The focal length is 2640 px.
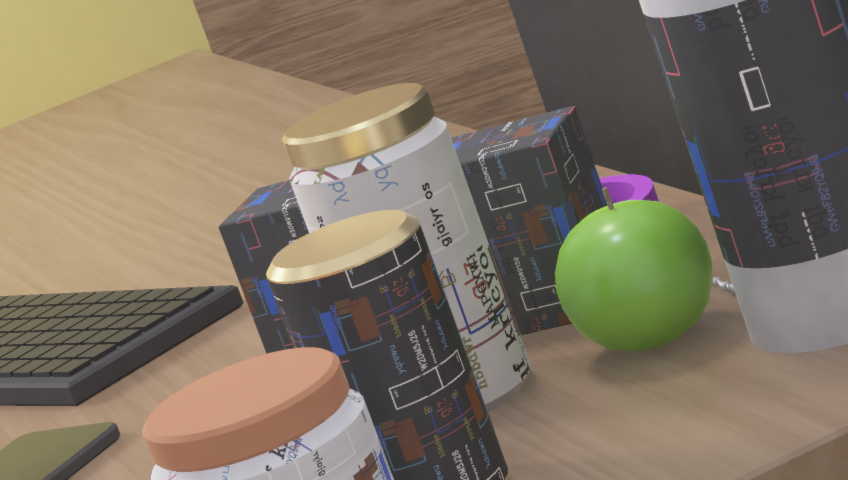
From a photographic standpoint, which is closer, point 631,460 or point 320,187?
point 631,460

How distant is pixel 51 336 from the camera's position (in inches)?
60.03

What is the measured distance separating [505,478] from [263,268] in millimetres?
261

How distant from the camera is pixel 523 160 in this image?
1.25m

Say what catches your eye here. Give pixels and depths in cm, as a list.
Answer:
- jar (267, 424): 96.0 cm

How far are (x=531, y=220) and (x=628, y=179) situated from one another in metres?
0.15

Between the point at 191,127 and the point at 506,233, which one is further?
the point at 191,127

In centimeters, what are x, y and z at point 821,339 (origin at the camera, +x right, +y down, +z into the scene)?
(16.9, 4.2, 112.0)

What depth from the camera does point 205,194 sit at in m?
1.83

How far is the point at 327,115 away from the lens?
119.3 centimetres

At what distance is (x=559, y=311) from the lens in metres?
1.27

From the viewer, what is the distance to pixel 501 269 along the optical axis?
4.175 feet

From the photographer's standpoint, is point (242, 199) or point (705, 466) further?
point (242, 199)

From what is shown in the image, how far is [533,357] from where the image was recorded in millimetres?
1244

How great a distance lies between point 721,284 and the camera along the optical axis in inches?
48.90

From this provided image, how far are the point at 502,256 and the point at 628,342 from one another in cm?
11.2

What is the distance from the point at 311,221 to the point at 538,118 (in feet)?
0.54

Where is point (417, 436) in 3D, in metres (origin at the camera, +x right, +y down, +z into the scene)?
(-0.003, 0.079, 1.061)
